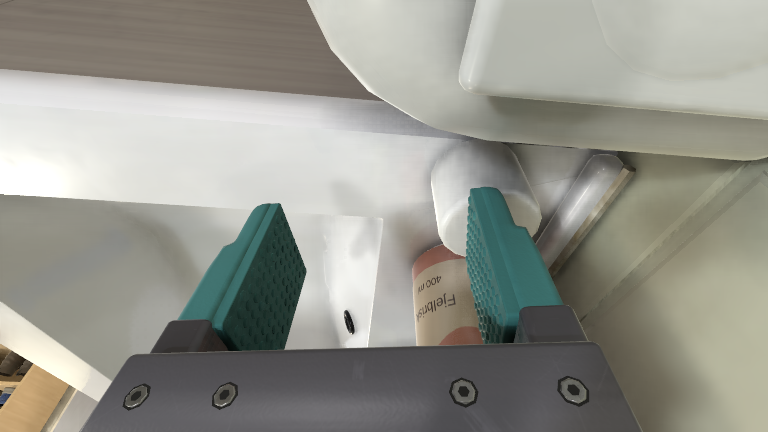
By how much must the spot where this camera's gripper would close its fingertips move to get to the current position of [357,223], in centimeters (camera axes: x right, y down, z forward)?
(-1.8, -0.1, 12.0)

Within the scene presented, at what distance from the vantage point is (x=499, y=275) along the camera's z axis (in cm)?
8.4

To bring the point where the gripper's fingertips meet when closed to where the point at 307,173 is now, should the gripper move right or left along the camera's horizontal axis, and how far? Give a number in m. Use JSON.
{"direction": "left", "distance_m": 0.038}

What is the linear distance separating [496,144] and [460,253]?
0.054m

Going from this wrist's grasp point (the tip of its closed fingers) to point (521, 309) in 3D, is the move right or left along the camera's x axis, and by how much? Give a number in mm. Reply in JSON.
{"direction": "right", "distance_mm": 33}

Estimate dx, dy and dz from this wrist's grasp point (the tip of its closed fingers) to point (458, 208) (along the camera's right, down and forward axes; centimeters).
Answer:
(3.3, -1.0, 0.8)

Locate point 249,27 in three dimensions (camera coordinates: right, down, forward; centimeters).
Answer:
(-11.8, -16.6, 29.4)

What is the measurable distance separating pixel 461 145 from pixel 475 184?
1.16 inches

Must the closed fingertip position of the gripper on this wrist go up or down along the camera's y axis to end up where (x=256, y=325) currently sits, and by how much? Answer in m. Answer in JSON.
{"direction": "down", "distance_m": 0.026}

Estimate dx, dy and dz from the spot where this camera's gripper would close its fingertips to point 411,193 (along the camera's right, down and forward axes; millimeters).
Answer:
(17, -20, 53)

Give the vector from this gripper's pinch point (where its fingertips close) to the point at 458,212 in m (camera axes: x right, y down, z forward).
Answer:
(0.033, -0.009, 0.009)

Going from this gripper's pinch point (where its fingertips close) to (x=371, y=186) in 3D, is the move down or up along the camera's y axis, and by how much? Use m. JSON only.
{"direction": "up", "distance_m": 0.023}

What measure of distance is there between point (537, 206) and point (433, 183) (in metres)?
0.050

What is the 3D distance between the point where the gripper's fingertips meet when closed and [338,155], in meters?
0.056

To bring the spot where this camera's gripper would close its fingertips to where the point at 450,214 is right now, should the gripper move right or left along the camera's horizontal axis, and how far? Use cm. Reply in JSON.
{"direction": "right", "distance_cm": 3.0}

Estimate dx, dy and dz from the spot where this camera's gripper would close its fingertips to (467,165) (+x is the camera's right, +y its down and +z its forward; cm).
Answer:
(3.9, -3.0, 1.7)

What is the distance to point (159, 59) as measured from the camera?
23.3 cm

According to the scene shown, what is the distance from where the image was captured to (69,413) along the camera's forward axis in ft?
1.669

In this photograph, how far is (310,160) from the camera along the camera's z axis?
0.169 metres

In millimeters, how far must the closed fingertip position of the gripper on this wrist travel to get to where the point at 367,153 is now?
52
